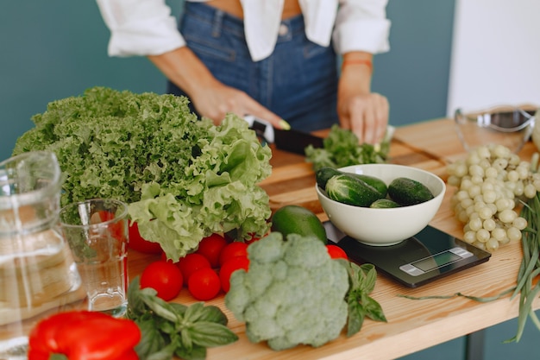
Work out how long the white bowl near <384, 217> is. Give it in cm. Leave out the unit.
14.6
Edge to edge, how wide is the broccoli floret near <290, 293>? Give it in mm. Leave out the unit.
129
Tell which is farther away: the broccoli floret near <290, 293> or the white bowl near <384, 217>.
white bowl
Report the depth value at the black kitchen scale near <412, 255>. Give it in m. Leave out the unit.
1.181
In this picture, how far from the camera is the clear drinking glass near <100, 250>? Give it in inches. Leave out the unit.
42.2
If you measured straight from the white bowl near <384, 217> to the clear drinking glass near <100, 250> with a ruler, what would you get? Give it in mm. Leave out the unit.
350
